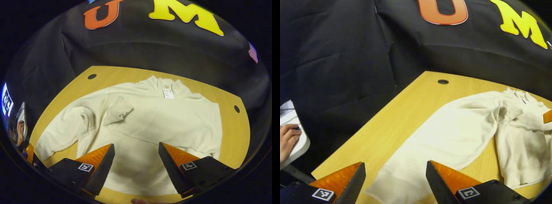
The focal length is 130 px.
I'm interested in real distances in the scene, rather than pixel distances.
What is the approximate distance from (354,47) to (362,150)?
2.035 ft

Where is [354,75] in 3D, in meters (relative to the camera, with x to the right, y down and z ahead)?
(-0.346, -0.182, 0.635)

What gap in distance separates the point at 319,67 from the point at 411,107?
1.818 ft

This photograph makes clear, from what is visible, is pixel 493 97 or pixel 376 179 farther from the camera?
pixel 493 97

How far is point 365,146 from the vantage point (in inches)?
9.36

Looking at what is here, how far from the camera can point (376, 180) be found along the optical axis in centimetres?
16.8

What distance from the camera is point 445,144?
9.77 inches

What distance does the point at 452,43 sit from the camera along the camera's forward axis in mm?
565

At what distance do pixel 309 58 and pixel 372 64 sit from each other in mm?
377

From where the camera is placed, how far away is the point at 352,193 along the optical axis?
67 millimetres

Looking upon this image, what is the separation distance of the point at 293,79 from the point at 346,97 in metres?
0.357

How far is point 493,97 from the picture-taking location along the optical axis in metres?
0.397

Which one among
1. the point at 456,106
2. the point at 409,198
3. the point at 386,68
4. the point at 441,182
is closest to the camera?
the point at 441,182

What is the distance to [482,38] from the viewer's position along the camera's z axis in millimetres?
473

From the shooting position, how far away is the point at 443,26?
1.746ft

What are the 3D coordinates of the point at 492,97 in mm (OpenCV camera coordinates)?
(285, -26, 398)

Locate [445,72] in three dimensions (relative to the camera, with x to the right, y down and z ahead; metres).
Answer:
(0.167, -0.193, 0.670)

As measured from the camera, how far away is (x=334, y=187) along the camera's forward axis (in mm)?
59

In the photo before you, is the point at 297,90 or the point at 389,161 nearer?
the point at 389,161

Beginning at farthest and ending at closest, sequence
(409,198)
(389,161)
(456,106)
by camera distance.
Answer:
(456,106), (389,161), (409,198)

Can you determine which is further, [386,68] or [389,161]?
[386,68]

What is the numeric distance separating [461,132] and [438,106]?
5.36 inches

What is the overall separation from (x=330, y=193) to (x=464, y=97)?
43.7 centimetres
